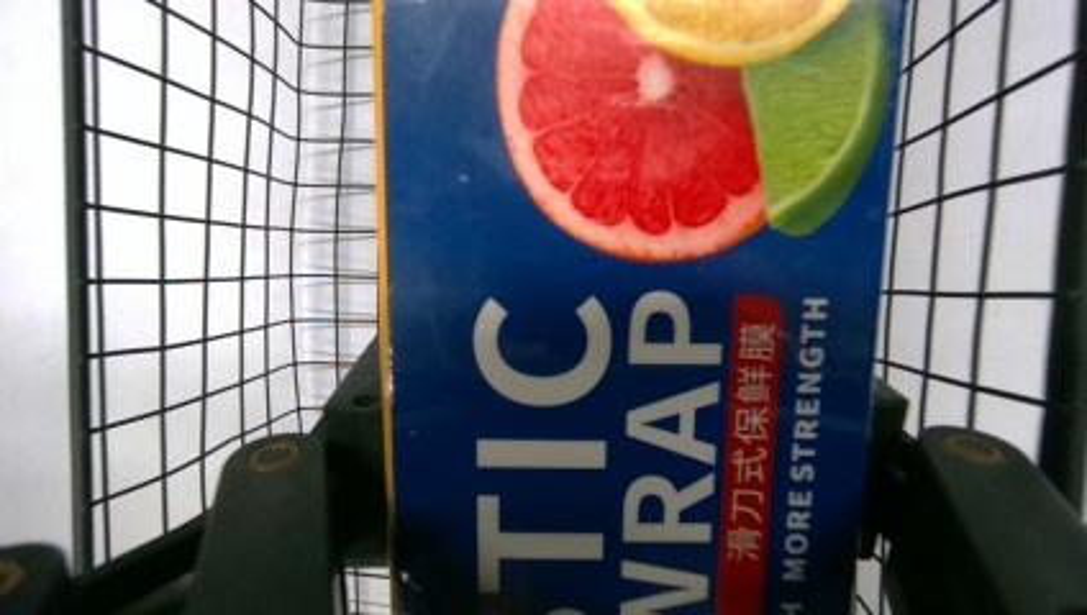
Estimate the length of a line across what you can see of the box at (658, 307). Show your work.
Real size ~ 4.7 cm
Edges: (380, 307), (878, 307)
Size in the image = 878 - 380 = 498 px
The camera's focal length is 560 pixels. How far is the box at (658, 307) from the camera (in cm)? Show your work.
Distance = focal length * real size / size in the image = 560 * 4.7 / 498 = 5.3 cm
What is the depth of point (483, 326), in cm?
5.3
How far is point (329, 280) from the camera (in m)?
0.168
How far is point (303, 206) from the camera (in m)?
0.168
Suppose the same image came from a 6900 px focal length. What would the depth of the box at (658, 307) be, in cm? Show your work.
Distance = focal length * real size / size in the image = 6900 * 4.7 / 498 = 65.1 cm
